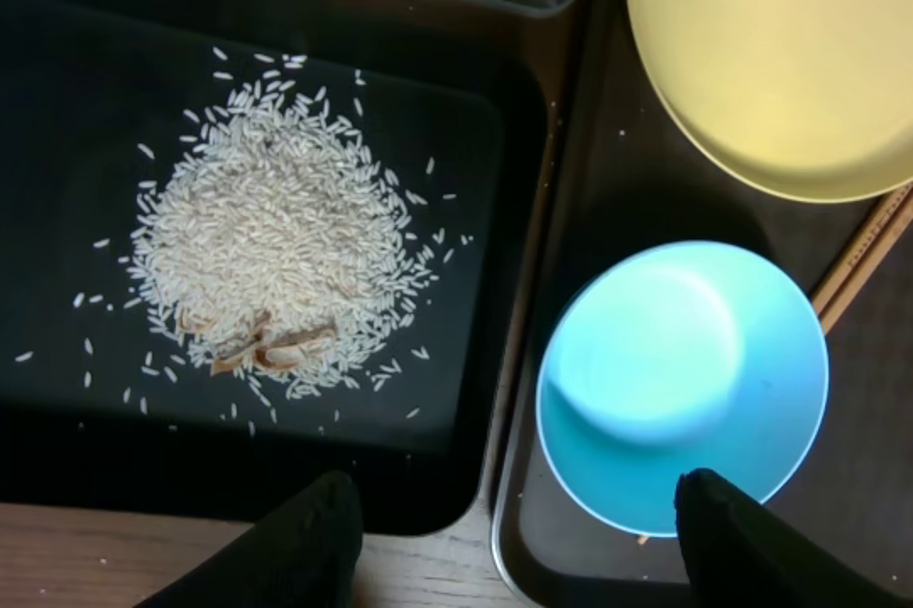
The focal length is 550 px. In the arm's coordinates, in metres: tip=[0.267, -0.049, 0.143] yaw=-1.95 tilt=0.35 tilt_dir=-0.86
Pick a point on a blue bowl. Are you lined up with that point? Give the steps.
Blue bowl: pixel (682, 387)
Spot straight below the gripper: (456, 330)
Gap right in the picture ≈ 0.107 m
Gap up in the picture ≈ -0.029 m
Picture right, in the arm's axes = (cos(yaw), sin(yaw)) = (cos(-1.95), sin(-1.95)) = (-0.370, -0.929)
Picture up, in the arm's axes = (-sin(yaw), cos(yaw)) = (0.929, -0.370)
Move = gap right × picture right + gap up × picture up = 0.107 × (-0.370, -0.929) + (-0.029) × (0.929, -0.370) = (-0.067, -0.089) m
Target = tip + move = (0.267, -0.049) + (-0.067, -0.089) = (0.200, -0.138) m
Distance to move = √((-0.067)² + (-0.089)²) = 0.111 m
Lined up (within 0.02 m)? 0.111 ≥ 0.02, so no
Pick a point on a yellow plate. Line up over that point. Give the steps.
Yellow plate: pixel (827, 93)
Spot straight below the gripper: (456, 330)
Gap right in the picture ≈ 0.169 m
Gap up in the picture ≈ 0.108 m
Picture right, in the arm's axes = (cos(yaw), sin(yaw)) = (cos(-1.95), sin(-1.95)) = (-0.370, -0.929)
Picture up, in the arm's axes = (-sin(yaw), cos(yaw)) = (0.929, -0.370)
Move = gap right × picture right + gap up × picture up = 0.169 × (-0.370, -0.929) + 0.108 × (0.929, -0.370) = (0.038, -0.197) m
Target = tip + move = (0.267, -0.049) + (0.038, -0.197) = (0.305, -0.246) m
Distance to move = √(0.038² + (-0.197)²) = 0.201 m
Lined up before the move (within 0.02 m)? 0.201 ≥ 0.02, so no
